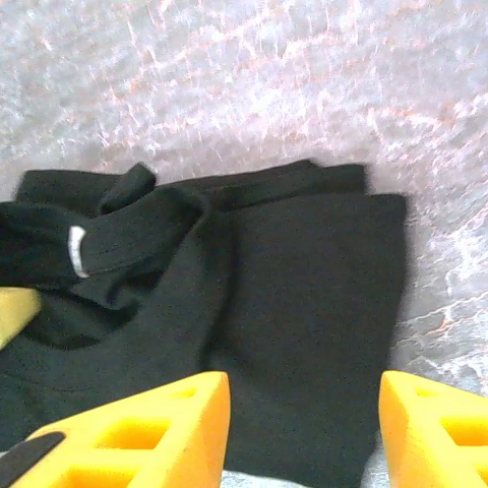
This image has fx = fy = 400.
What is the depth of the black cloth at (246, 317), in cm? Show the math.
Real size ≈ 22.4 cm
Edges: (42, 301), (391, 330)
Size in pixels = √((391 − 42)² + (330 − 301)²) = 350 px
Distance = focal length × real size / size in pixels = 400 × 22.4 / 350 = 25.6 cm
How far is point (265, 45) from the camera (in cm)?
30.2
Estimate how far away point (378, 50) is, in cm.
27.1
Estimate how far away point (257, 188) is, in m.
0.260
